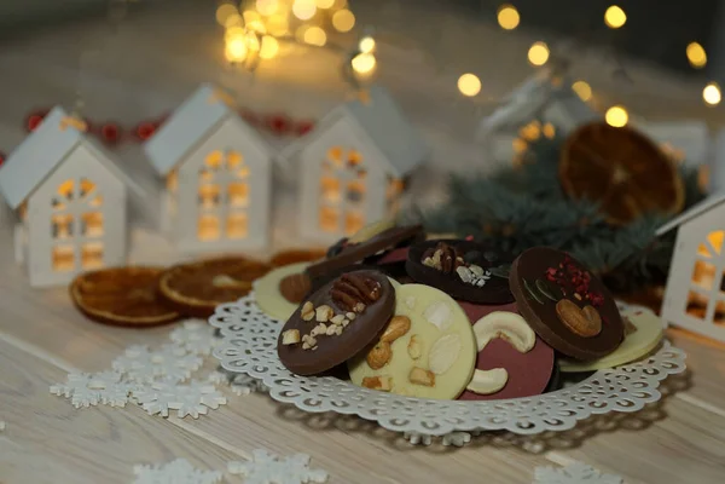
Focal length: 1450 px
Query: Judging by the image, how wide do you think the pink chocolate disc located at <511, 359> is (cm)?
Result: Close to 5.5cm.
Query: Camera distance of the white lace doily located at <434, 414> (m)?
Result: I'd estimate 0.644m.
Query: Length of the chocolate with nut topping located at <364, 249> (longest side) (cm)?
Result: I'd say 6.3cm.
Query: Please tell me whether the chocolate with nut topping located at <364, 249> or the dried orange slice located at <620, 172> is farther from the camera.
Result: I think the dried orange slice.
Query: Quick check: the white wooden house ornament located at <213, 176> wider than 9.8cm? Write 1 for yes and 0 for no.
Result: 0
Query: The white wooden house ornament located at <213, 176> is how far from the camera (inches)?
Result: The white wooden house ornament located at <213, 176> sits about 34.4in away.
